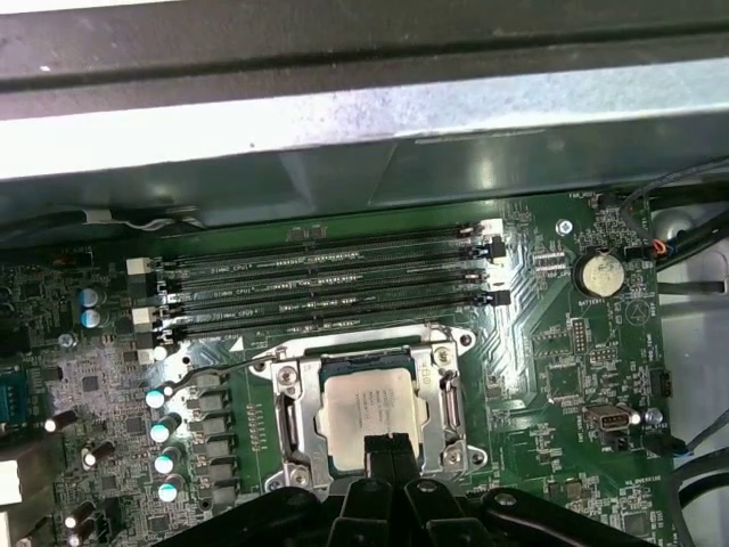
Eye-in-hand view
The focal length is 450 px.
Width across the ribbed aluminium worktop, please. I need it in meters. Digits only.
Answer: not visible
